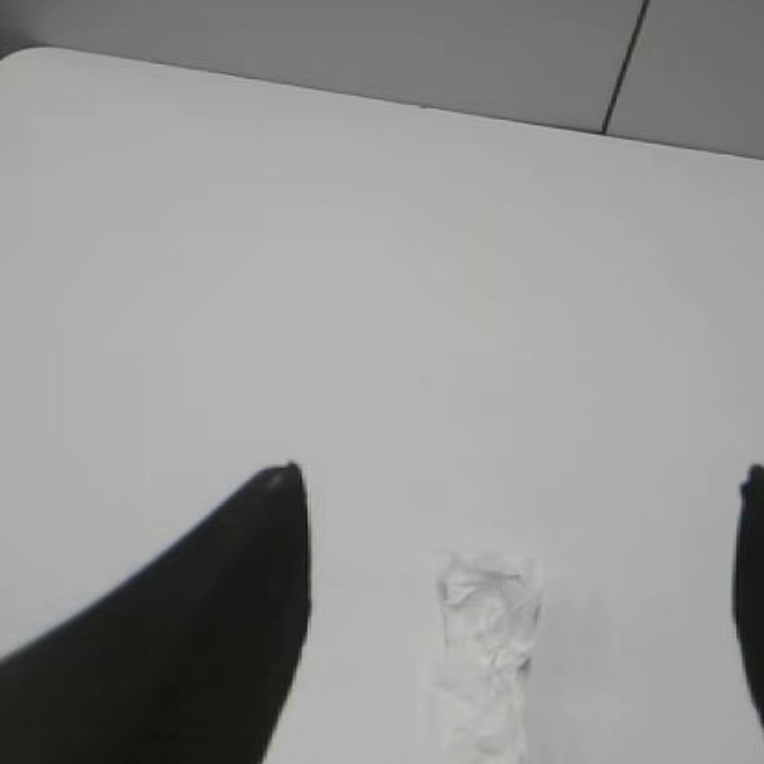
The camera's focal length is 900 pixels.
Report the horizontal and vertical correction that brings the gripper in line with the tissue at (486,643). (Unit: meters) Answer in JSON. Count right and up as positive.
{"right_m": -0.011, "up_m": -0.177}
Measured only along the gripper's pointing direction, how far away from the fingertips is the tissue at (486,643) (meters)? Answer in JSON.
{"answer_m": 0.182}
